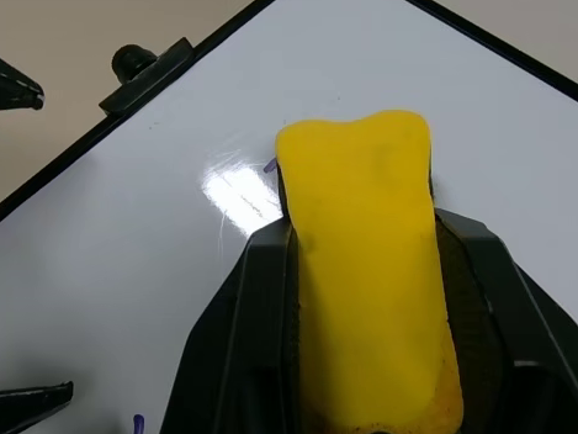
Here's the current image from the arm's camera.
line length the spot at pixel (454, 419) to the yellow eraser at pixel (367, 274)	2.8 centimetres
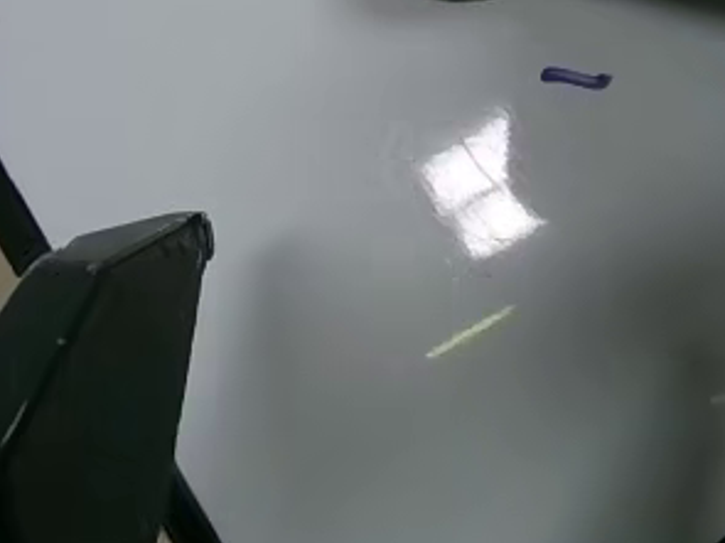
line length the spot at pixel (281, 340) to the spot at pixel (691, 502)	5.4 centimetres
